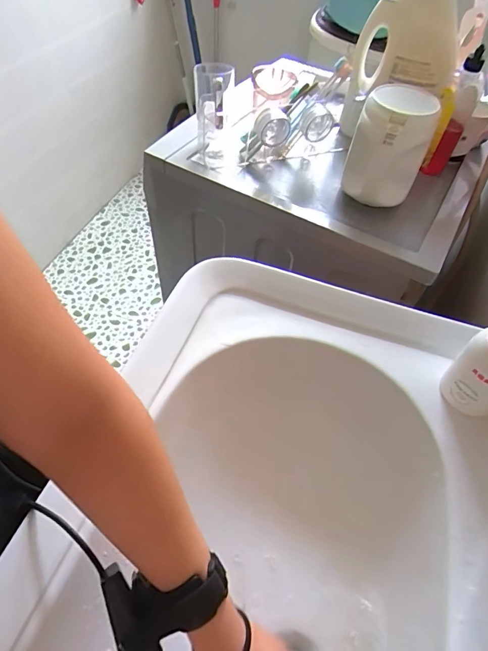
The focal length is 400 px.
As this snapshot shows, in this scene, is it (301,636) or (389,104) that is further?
(389,104)

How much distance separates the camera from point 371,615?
41.4 centimetres

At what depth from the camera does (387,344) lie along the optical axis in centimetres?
48.9

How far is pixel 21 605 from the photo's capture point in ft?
1.03

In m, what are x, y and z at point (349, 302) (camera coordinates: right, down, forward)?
(0.137, -0.030, 0.515)

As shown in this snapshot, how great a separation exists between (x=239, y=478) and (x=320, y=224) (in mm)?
438

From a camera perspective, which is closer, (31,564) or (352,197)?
(31,564)

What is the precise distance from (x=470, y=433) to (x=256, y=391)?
235mm

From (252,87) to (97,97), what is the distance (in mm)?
1083

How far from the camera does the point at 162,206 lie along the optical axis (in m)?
0.85

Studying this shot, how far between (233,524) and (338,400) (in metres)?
0.19

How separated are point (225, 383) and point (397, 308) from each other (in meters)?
0.24

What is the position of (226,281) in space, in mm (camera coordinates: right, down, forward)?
(-23, -59, 536)

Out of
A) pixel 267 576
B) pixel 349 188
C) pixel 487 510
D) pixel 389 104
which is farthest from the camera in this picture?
pixel 349 188

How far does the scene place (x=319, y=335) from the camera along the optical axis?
499 millimetres

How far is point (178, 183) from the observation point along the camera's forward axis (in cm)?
77.1

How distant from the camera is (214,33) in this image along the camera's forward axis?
1773mm

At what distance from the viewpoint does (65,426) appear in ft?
0.78

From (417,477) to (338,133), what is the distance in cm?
72.1

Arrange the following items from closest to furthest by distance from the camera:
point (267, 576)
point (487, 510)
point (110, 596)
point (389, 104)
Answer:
1. point (110, 596)
2. point (487, 510)
3. point (267, 576)
4. point (389, 104)

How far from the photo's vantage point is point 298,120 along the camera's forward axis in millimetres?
762

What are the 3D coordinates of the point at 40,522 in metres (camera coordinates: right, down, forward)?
(-0.173, 0.168, 0.339)

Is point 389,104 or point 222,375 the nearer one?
point 222,375
